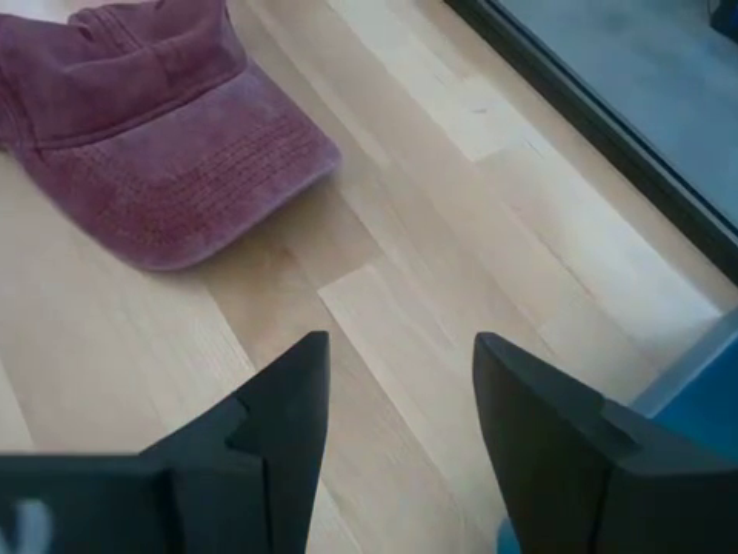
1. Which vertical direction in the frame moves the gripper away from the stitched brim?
down
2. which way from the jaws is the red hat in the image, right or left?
left
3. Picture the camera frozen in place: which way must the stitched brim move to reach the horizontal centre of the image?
right
